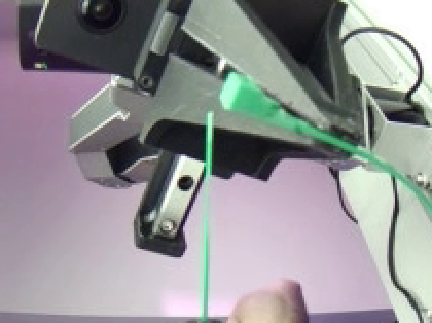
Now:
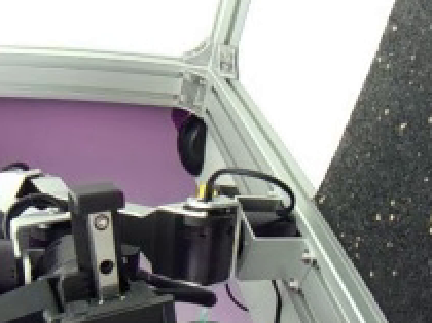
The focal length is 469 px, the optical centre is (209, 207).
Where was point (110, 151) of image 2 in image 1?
hidden
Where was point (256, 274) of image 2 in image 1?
[383, 165]
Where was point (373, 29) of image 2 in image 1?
out of view
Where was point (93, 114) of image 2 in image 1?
hidden
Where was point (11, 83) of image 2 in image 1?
out of view
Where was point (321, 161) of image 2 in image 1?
out of view
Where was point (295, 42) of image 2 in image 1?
out of view
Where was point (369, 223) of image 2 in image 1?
out of view
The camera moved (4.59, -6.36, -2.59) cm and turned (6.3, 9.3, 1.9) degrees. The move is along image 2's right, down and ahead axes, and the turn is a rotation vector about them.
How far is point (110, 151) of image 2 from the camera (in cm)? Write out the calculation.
Match in image 1: hidden, so can't triangulate
Estimated depth ≈ 250.2 cm
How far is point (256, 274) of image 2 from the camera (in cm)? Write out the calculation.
Match in image 1: (383, 165)
Lens distortion: too large to triangulate
Estimated depth ≈ 46.3 cm
